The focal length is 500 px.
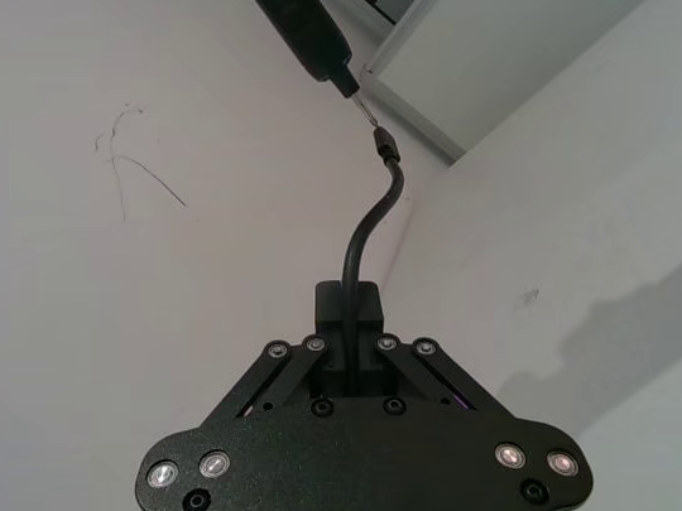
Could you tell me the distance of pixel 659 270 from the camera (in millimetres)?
322

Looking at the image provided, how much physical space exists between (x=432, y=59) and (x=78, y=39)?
1.772ft

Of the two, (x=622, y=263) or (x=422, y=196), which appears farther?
(x=422, y=196)

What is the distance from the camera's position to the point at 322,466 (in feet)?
0.329

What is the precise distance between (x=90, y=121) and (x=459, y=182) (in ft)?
1.727

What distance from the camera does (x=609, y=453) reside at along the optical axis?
266 mm

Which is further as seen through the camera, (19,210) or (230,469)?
(19,210)

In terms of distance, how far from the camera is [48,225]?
0.487 m

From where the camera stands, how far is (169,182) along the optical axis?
59.5 centimetres

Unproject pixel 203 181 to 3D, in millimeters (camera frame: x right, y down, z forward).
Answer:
(-173, -94, 628)

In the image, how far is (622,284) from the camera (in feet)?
1.126

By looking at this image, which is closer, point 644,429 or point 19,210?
point 644,429

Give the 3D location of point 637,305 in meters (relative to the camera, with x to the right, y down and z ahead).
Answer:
(0.189, 0.032, 0.319)

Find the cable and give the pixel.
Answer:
[365,229]

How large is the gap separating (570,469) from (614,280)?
11.42 inches

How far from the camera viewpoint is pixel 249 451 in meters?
0.103

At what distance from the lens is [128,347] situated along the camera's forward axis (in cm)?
50.0

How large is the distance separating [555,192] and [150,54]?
0.524 m
